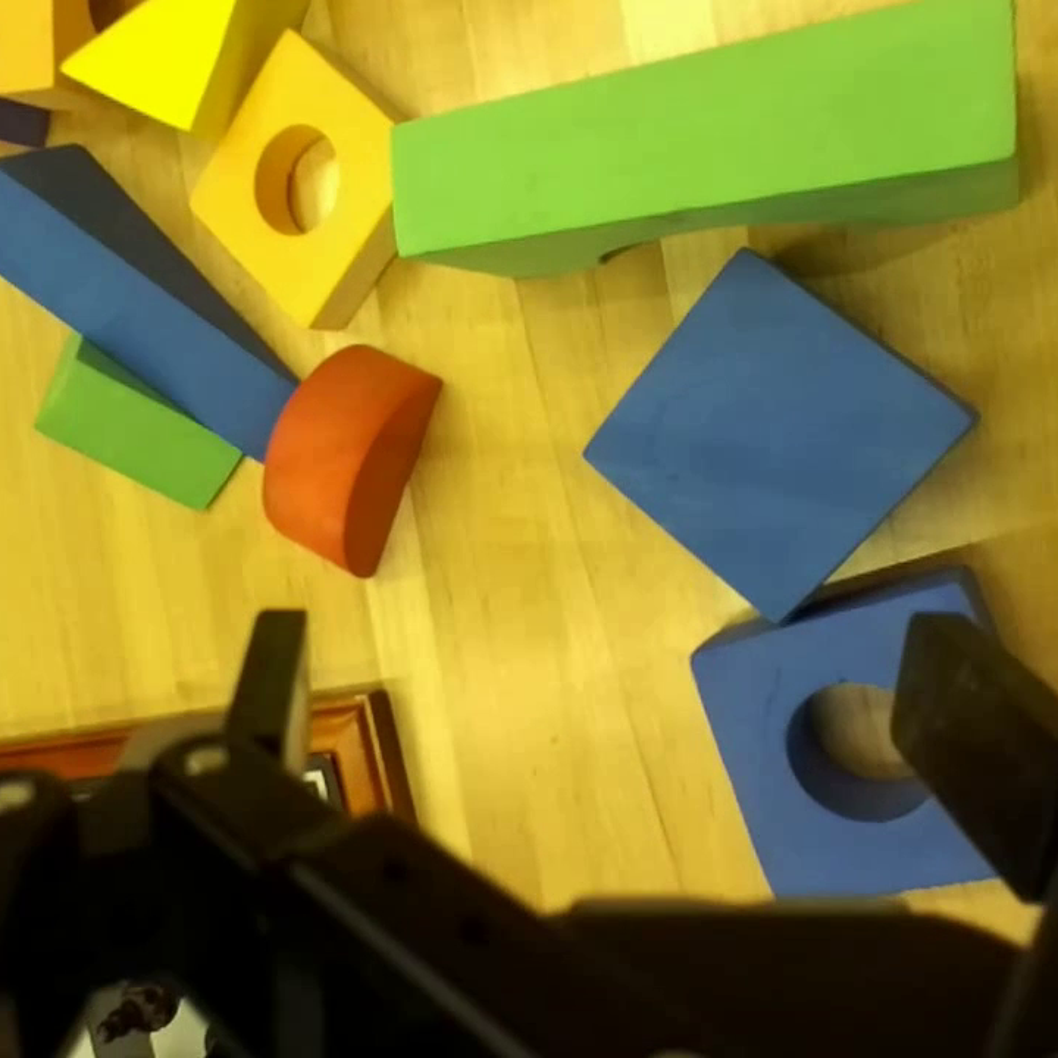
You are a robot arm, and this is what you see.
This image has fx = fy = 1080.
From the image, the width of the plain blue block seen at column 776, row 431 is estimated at 0.075 m.
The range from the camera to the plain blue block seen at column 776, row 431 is 0.296 m.
